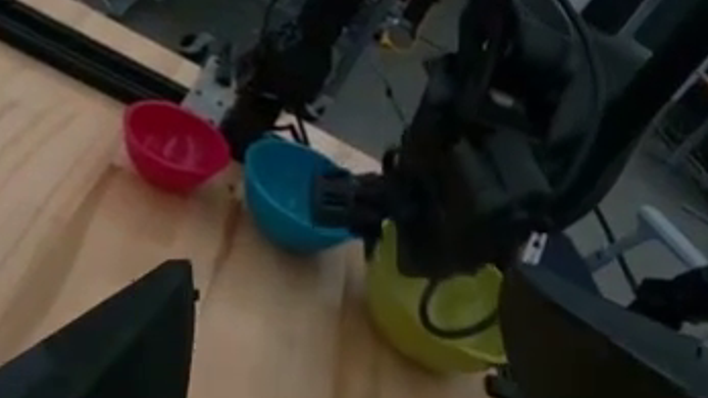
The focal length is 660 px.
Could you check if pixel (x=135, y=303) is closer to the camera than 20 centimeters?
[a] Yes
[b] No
a
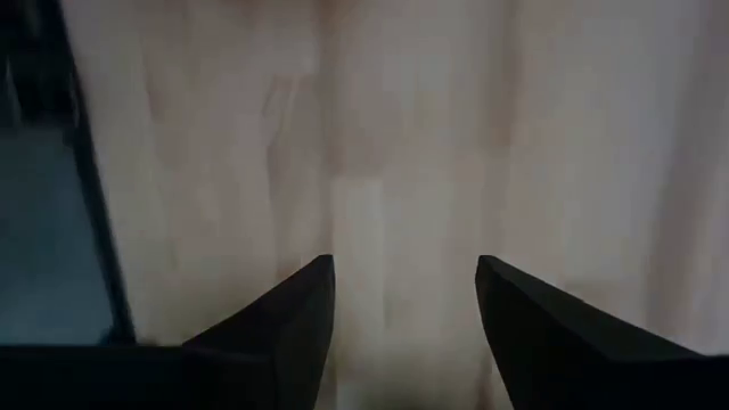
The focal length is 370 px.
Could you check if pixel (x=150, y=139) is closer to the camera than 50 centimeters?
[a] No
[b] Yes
b
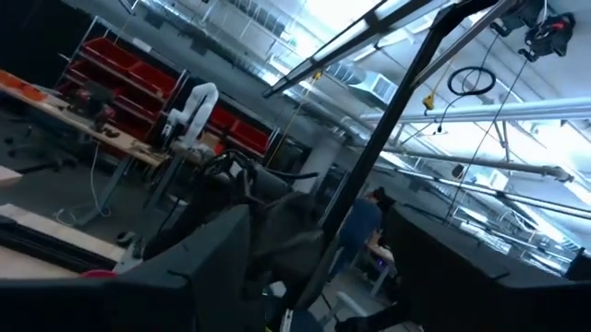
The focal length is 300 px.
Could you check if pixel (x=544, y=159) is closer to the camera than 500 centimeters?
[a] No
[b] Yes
b
